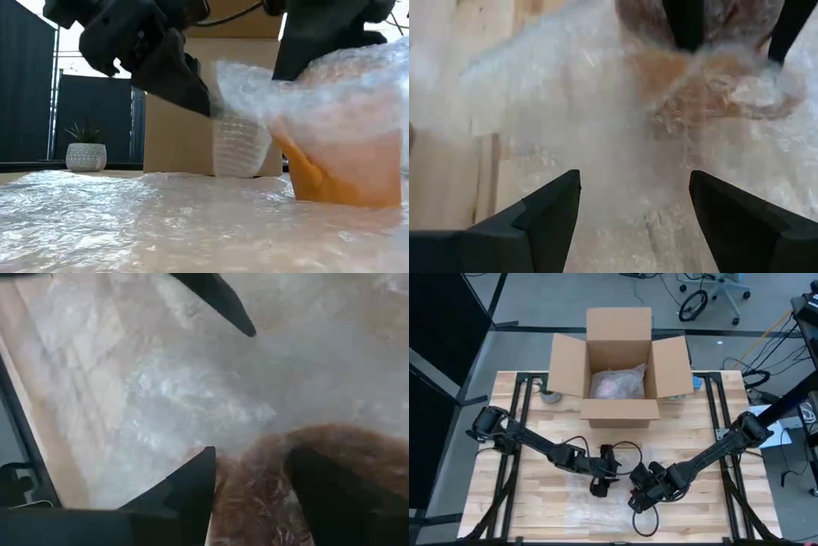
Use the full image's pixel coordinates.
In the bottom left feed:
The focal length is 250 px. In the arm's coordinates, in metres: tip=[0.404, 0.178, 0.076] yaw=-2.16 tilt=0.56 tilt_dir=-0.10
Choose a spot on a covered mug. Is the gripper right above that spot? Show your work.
Covered mug: pixel (352, 457)
Where the gripper would land: (274, 451)
Offset right in the image: about 0.053 m
Offset up in the image: about -0.003 m
Image right, in the arm's axes = (cos(yaw), sin(yaw)) = (cos(-2.16), sin(-2.16)) = (-0.556, -0.831)
Image up, in the arm's axes = (-sin(yaw), cos(yaw)) = (0.831, -0.556)
Move = offset right * image right + offset up * image up = 0.053 * (-0.556, -0.831) + (-0.003) * (0.831, -0.556) = (-0.032, -0.042) m
New position = tip + move = (0.404, 0.178) + (-0.032, -0.042) = (0.372, 0.136) m
Distance to move = sqrt((-0.032)^2 + (-0.042)^2) = 0.053 m
Lined up (within 0.02 m)? 0.053 >= 0.02, so no
